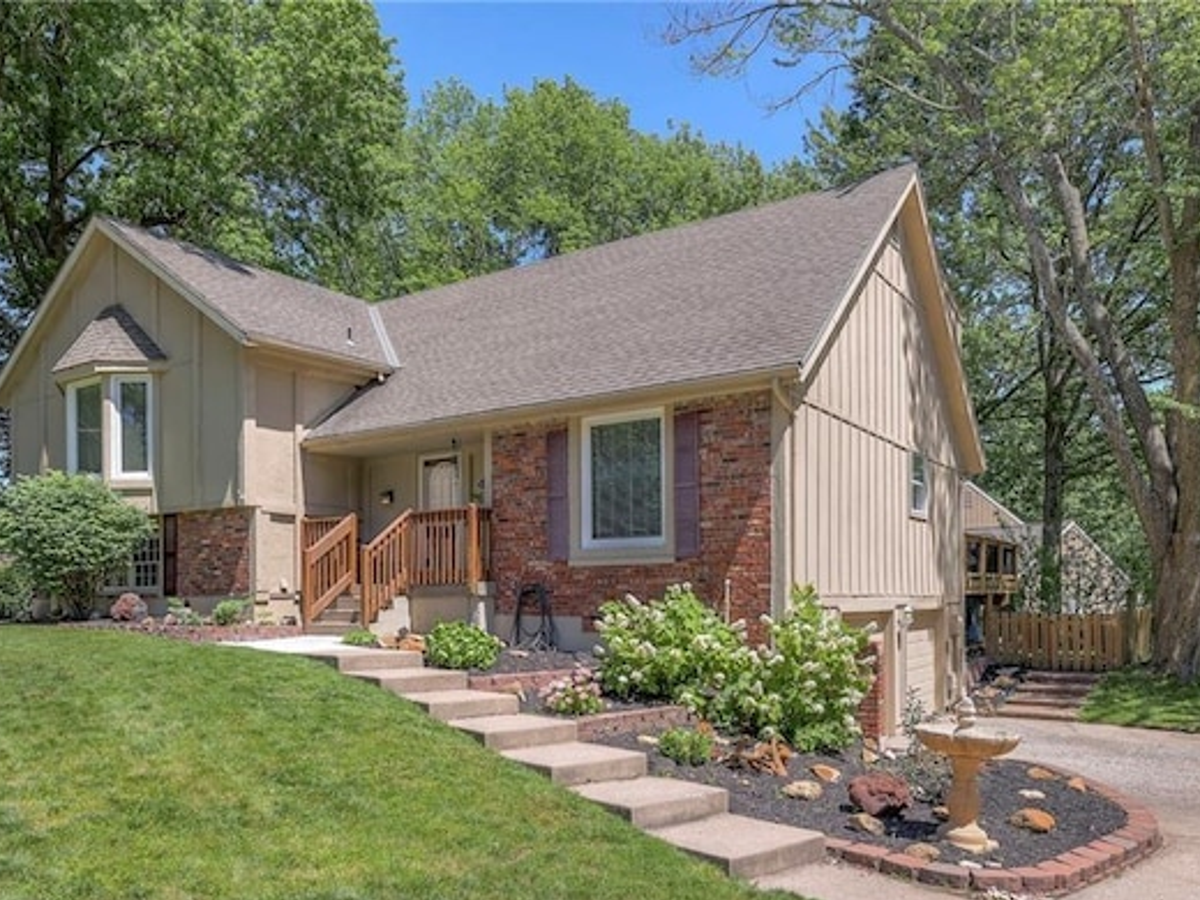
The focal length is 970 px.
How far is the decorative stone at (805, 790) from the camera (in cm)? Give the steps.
Endpoints: (781, 790), (823, 790)
Physical span: about 31.2 cm
Span in pixels = 823 - 781 = 42 px
Distance = focal length * physical span / span in pixels = 970 * 31.2 / 42 = 720.6 cm
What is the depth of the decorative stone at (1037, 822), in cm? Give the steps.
Endpoints: (1012, 815), (1056, 827)
Physical span: about 31.9 cm
Span in pixels = sqrt((1056 - 1012)^2 + (827 - 815)^2) = 46 px
Distance = focal length * physical span / span in pixels = 970 * 31.9 / 46 = 672.7 cm
